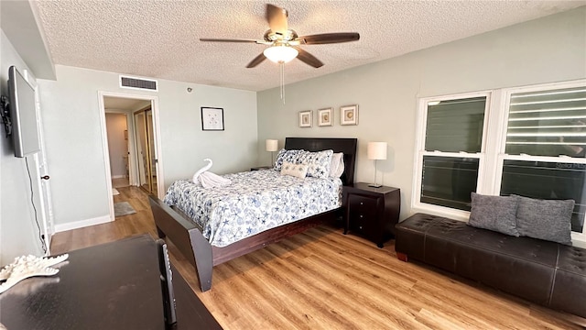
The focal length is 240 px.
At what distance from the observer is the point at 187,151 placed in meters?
4.71

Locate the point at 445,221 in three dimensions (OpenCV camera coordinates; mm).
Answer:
(1734, 640, 2738)

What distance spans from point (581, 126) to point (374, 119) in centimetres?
200

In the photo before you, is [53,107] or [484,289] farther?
[53,107]

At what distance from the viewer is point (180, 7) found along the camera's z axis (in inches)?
77.9

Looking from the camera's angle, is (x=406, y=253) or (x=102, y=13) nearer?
(x=102, y=13)

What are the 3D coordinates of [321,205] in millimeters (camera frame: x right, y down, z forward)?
(389, 550, 3250)

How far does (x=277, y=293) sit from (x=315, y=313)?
0.40m

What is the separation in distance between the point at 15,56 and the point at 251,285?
10.0 ft

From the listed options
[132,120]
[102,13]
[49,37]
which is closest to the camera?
[102,13]

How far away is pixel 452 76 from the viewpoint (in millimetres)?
2814

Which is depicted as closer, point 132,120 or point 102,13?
point 102,13

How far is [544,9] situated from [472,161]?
1.50 meters

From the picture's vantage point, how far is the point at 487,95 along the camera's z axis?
263cm

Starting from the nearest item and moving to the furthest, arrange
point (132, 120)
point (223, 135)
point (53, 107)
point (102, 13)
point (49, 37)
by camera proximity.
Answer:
point (102, 13) → point (49, 37) → point (53, 107) → point (223, 135) → point (132, 120)

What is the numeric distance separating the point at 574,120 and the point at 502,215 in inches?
41.3

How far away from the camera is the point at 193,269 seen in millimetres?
2566

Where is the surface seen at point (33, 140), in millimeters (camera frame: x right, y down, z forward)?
(-2126, -199, 1972)

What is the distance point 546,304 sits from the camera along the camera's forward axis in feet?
6.10

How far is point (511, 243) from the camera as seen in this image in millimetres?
2150

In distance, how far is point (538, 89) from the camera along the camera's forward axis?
7.62 feet

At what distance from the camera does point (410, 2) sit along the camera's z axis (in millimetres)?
1957

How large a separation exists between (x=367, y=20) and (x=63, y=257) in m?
2.72
